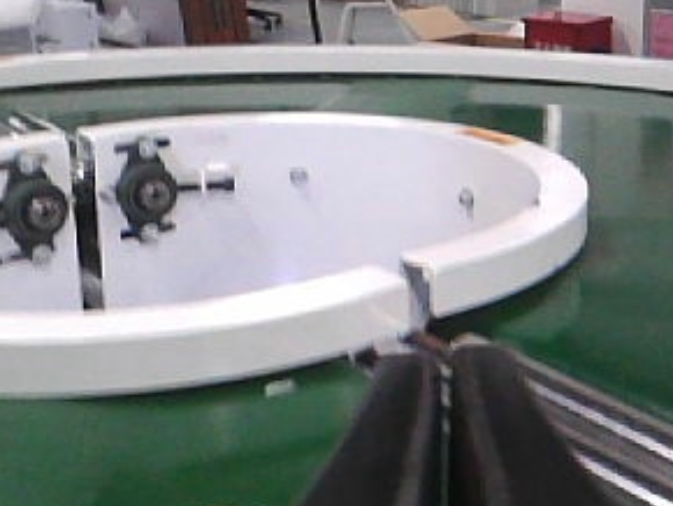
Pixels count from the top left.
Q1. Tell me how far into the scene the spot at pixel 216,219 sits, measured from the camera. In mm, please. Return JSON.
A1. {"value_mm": 1187}

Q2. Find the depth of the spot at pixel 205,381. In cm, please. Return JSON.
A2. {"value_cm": 66.6}

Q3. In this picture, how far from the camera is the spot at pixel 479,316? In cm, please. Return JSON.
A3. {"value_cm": 75.5}

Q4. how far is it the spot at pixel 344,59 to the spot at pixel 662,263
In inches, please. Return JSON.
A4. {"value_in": 37.6}

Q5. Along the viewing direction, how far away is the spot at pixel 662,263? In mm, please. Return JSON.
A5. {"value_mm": 845}

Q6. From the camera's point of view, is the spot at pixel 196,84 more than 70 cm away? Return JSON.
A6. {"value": true}

